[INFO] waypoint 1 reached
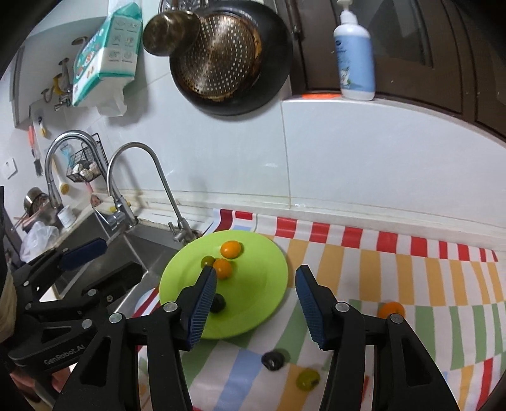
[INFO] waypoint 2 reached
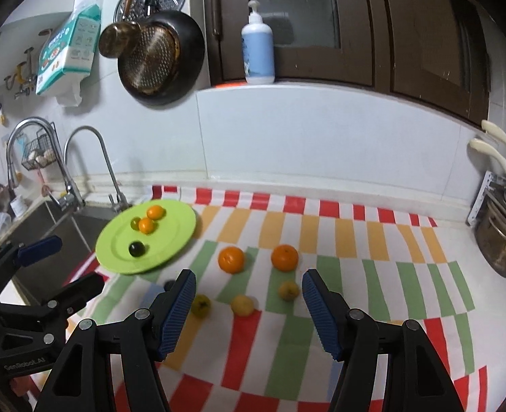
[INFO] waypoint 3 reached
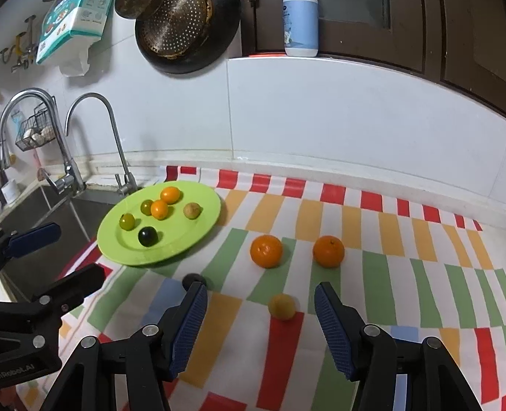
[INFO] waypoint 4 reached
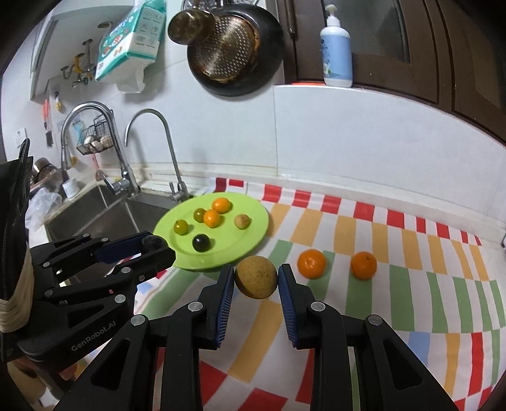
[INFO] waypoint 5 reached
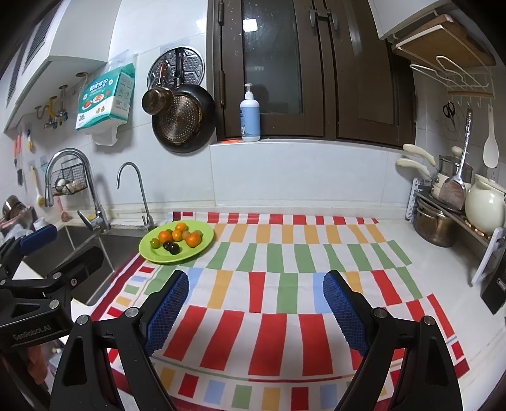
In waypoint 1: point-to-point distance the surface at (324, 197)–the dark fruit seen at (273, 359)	0.283 m
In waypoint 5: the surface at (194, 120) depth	0.490 m
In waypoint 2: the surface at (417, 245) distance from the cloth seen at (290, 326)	0.302 m
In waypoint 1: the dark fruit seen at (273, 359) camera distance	0.182 m
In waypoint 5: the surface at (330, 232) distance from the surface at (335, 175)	0.181 m
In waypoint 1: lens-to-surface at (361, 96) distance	0.225 m
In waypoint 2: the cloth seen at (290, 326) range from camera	0.222 m
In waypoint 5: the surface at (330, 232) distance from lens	0.541 m
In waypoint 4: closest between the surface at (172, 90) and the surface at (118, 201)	the surface at (172, 90)
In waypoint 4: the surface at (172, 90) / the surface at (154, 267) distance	0.490 m
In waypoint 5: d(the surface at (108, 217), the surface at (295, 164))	0.815 m
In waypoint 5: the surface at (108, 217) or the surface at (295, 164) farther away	the surface at (108, 217)
